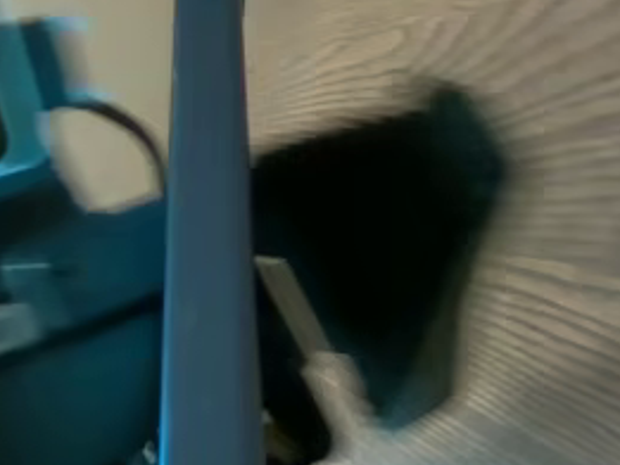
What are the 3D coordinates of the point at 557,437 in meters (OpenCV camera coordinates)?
(0.096, 0.080, 0.314)

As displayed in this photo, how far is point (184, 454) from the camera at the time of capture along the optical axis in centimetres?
6.9

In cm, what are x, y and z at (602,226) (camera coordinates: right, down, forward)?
(11.1, -0.3, 30.9)

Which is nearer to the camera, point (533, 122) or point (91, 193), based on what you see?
point (533, 122)

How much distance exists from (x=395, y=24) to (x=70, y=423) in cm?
37.2

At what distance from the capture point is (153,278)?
0.530 ft

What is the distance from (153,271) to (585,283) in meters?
0.206

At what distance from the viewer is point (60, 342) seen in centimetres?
15.3

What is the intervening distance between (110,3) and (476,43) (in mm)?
616

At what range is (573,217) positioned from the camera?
32.2 centimetres

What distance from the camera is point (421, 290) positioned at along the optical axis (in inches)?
5.08

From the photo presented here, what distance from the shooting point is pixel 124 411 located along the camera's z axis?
154 mm

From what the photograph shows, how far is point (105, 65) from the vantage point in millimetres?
894

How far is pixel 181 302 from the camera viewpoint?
0.253 feet

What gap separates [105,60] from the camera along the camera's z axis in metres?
0.893

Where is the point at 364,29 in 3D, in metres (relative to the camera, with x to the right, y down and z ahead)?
(0.034, -0.132, 0.502)

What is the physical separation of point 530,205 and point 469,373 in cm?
8.3

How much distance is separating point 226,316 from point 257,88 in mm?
600

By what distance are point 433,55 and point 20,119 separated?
300mm
